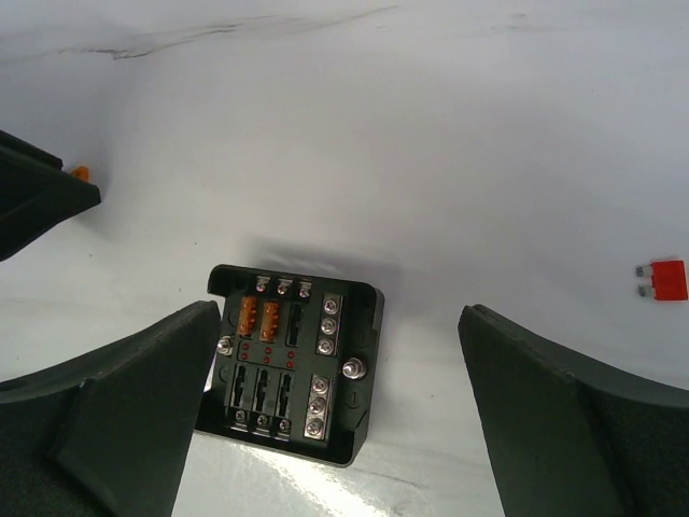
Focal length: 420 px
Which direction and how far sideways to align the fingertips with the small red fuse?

Estimate: 156 millimetres right.

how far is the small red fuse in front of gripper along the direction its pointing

Close to 41 millimetres.

